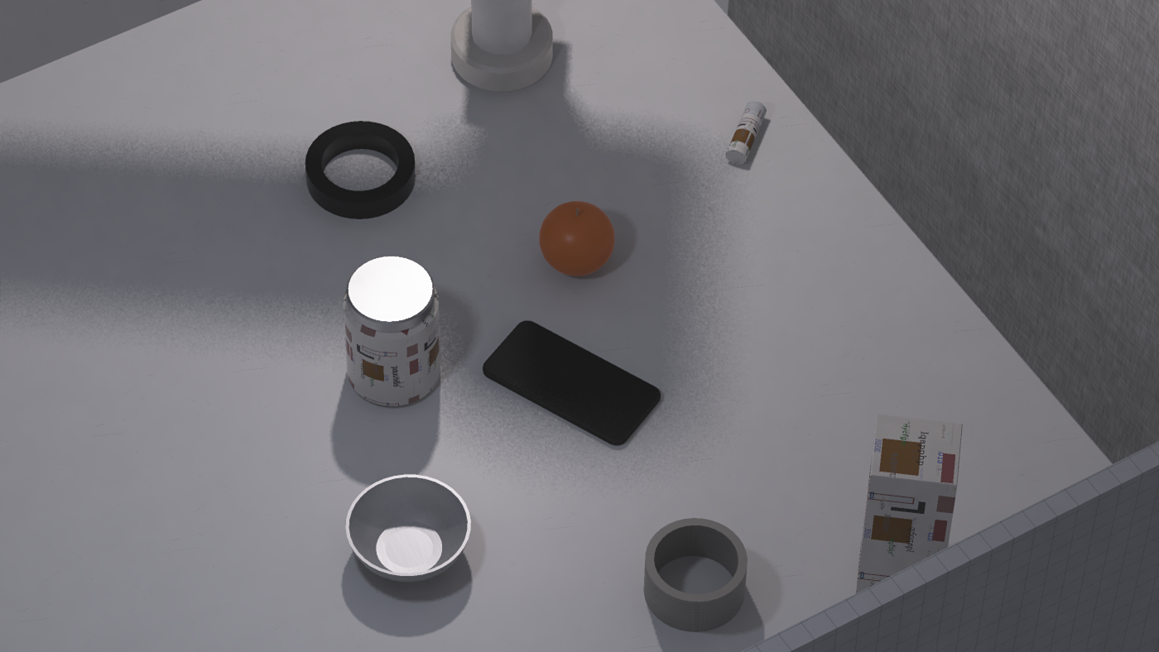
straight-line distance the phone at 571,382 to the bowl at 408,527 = 0.22 m.
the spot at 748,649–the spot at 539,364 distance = 0.64 m.
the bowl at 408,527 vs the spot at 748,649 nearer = The spot at 748,649.
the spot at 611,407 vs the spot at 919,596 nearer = The spot at 919,596.
